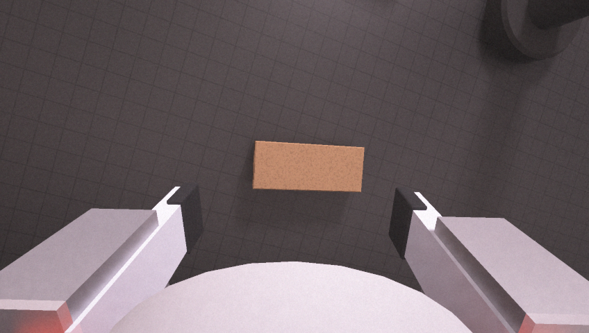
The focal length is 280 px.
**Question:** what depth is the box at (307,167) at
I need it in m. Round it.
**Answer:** Looks like 0.22 meters.

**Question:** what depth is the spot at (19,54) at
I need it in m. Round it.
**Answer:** Looks like 0.20 meters.

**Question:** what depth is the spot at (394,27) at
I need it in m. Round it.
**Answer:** Looks like 0.25 meters.

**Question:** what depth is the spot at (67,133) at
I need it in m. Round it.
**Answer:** Looks like 0.21 meters.

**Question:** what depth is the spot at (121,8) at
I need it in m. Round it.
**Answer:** Looks like 0.21 meters.

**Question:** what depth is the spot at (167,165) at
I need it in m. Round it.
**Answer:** Looks like 0.22 meters.

